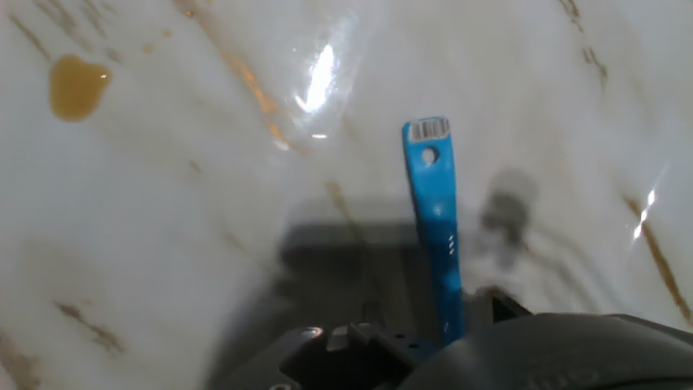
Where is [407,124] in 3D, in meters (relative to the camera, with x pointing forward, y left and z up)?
(0.270, -0.030, 0.040)

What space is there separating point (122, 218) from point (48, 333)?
0.243 feet

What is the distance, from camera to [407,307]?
0.925 feet

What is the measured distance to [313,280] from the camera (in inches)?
10.86

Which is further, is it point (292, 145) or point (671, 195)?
point (671, 195)

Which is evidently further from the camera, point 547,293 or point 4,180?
point 547,293

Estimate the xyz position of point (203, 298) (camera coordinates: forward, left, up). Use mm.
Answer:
(271, 83, -56)

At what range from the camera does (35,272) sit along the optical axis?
10.31 inches

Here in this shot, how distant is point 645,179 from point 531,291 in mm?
94

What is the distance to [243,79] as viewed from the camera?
264 mm

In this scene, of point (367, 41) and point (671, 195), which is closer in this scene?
point (367, 41)

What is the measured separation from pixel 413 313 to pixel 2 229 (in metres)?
0.23

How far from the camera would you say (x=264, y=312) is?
275 millimetres

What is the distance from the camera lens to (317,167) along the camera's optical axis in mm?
271

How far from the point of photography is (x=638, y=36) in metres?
0.28

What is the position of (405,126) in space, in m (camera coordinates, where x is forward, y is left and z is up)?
(0.270, -0.029, 0.039)

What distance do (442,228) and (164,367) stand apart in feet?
0.56

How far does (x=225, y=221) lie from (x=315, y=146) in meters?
0.06

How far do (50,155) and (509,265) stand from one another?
259 mm

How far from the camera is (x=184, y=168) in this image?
26.5cm

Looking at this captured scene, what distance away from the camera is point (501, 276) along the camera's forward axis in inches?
11.25
